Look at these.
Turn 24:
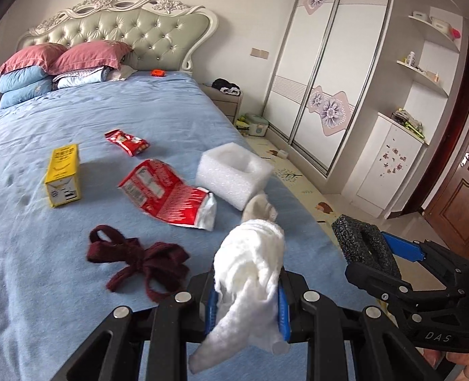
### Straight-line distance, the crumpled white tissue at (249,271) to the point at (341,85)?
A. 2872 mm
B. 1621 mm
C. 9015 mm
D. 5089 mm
B.

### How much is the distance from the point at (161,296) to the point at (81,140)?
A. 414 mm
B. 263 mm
A.

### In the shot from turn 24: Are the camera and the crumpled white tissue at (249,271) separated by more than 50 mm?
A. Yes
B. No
A.

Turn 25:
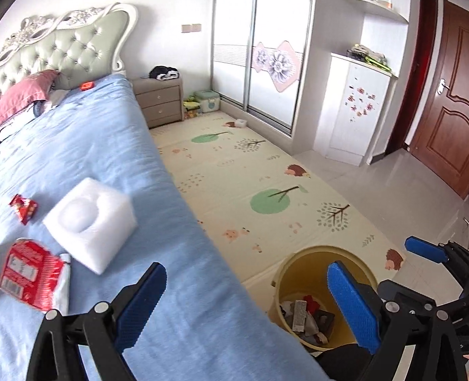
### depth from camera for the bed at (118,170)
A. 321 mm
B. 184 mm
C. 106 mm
A.

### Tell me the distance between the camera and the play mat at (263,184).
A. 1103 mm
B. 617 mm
A.

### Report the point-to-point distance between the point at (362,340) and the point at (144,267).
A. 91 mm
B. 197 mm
B.

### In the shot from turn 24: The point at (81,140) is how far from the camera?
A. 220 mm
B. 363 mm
B.

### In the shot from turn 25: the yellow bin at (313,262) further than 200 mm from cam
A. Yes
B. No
A.

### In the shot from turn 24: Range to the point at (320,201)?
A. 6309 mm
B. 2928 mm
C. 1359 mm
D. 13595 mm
C.

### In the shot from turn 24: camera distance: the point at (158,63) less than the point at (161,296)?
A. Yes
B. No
B.

